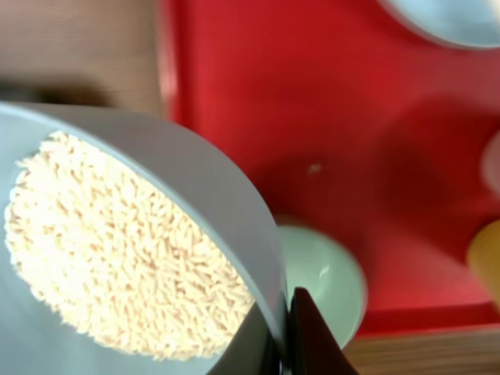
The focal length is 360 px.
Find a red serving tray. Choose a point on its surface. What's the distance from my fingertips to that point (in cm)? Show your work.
Where the fingertips would meet: at (284, 304), depth ≈ 9.5 cm
Red serving tray: at (354, 112), depth ≈ 24.0 cm
Ahead = object depth − fingertip depth = 24.0 − 9.5 = 14.5 cm
Right of the fingertips ≈ 4.6 cm
Down from the fingertips ≈ -7.8 cm
Distance = √(ahead² + right² + down²) = √(14.5² + 4.6² + (-7.8)²) = 17.1 cm
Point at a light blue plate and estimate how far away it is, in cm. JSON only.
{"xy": [442, 6], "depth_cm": 21.8}
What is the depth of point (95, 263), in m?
0.125
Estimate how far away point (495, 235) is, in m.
0.262
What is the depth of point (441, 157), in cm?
25.7
